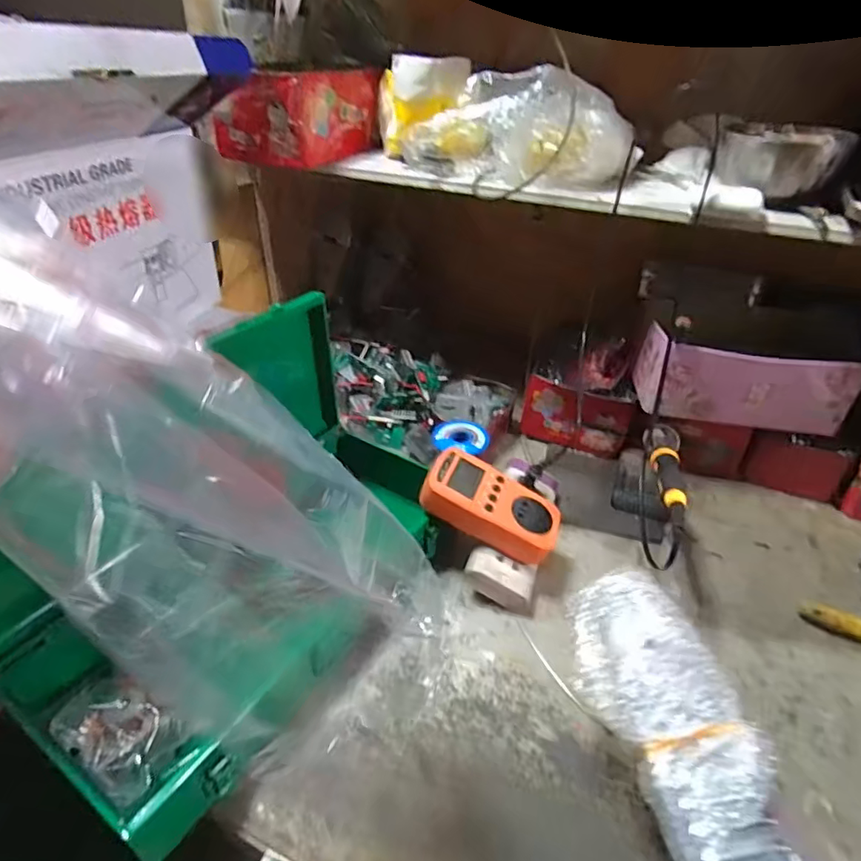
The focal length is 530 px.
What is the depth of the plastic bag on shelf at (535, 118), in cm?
52.9
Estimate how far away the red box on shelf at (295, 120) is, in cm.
62.8
